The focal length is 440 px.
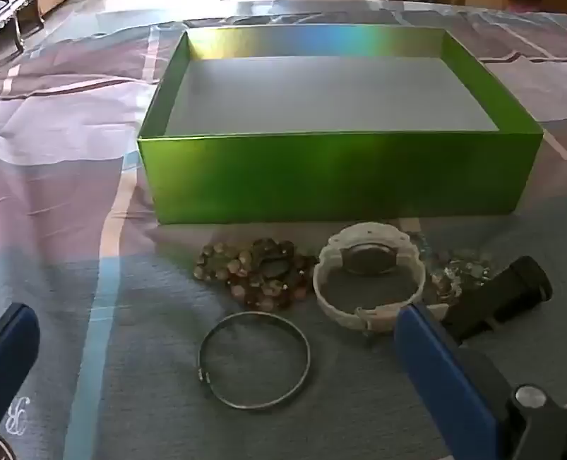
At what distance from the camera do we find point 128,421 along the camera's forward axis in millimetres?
199

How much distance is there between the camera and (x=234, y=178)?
0.274 metres

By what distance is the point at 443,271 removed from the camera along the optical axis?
10.22 inches

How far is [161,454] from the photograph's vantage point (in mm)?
188

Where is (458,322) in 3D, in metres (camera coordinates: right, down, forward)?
(0.100, 0.053, 0.229)

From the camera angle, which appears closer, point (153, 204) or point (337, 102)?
point (153, 204)

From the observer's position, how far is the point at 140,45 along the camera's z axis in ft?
1.814

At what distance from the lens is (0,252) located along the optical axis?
0.878 ft

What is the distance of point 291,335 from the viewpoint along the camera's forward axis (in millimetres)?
242

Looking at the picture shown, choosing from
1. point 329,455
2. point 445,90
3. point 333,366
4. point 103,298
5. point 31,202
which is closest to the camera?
point 329,455

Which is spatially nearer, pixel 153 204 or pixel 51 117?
pixel 153 204

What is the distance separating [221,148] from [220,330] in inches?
4.25

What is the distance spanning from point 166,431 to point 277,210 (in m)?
0.160

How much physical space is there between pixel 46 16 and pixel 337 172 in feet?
13.880

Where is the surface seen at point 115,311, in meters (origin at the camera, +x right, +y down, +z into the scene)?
(-0.101, 0.052, 0.249)

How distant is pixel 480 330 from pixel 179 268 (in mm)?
193

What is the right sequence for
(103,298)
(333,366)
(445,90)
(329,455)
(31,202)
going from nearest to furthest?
(329,455) < (333,366) < (103,298) < (31,202) < (445,90)

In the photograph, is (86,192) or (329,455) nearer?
(329,455)

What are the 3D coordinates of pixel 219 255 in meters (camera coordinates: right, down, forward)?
(-0.040, 0.016, 0.272)

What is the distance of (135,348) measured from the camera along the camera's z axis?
23.1 centimetres

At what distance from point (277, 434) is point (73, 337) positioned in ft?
0.428

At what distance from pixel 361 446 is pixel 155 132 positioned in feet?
0.781

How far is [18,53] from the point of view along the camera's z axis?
2630 mm
